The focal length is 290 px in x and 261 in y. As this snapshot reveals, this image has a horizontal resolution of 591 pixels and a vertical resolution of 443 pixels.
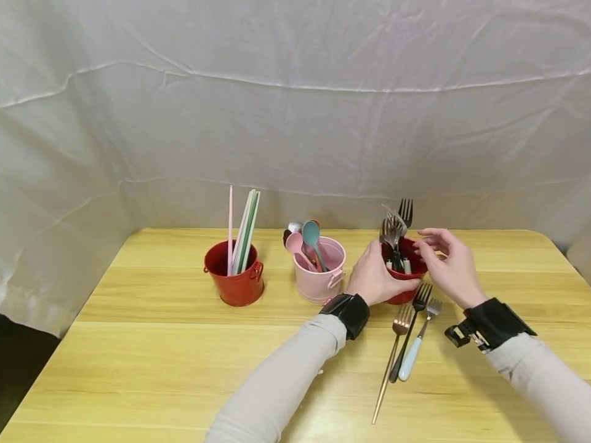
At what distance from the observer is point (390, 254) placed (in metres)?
0.55

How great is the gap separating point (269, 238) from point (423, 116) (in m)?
0.43

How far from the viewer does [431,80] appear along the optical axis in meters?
0.43

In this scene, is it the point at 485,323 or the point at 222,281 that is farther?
the point at 222,281

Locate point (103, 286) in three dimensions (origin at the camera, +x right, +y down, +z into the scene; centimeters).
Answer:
(-40.3, 15.0, 61.8)

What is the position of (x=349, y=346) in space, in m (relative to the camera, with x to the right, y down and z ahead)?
(0.094, 0.242, 0.513)

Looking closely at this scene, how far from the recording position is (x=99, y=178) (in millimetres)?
555

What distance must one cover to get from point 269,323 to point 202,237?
0.31 metres

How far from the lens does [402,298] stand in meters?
0.57

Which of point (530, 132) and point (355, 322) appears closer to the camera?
point (355, 322)

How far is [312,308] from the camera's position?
0.57m

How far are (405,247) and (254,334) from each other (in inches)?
12.97

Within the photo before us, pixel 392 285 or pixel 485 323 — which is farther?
pixel 392 285

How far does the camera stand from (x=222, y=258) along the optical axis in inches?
21.87

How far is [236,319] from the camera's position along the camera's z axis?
0.56 m

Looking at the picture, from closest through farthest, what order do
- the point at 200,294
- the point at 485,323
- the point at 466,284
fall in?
the point at 485,323, the point at 466,284, the point at 200,294

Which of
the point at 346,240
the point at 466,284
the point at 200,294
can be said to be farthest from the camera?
the point at 346,240

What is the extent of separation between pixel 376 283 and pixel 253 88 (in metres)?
0.39

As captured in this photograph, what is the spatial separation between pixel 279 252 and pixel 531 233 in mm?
593

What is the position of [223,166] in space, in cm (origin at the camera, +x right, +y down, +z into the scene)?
(-13.9, -11.7, 56.8)

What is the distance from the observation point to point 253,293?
0.57 m

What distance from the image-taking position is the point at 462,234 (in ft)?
2.31

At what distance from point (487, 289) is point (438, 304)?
0.421 feet
